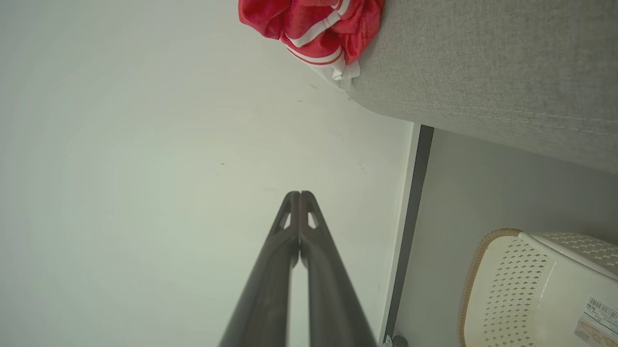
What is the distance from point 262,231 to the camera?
72.2cm

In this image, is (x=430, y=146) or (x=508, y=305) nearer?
(x=508, y=305)

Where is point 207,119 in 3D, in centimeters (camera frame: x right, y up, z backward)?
(-25.3, 18.4, -57.6)

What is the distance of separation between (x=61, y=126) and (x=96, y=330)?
0.757 metres

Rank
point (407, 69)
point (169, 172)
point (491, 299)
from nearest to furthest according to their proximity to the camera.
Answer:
1. point (407, 69)
2. point (491, 299)
3. point (169, 172)

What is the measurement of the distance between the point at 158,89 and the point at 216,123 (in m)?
0.143

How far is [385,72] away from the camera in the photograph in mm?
255

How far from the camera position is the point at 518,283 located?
410 millimetres

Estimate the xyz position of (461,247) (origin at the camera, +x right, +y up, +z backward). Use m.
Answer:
(0.398, -0.143, -0.603)

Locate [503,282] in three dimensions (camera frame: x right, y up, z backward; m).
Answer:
(0.351, -0.161, -0.409)

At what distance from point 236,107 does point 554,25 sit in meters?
0.575

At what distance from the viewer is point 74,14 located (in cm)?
44.0

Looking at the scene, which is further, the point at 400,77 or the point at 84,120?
the point at 84,120

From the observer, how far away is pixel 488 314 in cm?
43.6

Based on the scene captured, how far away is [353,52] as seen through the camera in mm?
266

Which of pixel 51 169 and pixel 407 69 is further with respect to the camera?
pixel 51 169

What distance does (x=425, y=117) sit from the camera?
0.823ft

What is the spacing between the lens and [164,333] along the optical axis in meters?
0.867

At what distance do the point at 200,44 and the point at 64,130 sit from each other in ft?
1.287

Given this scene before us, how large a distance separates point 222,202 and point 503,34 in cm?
67.0

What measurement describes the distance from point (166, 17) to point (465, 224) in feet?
2.751

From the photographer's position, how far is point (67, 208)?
610mm

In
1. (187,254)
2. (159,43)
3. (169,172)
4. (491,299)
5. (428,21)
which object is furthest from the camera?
(187,254)
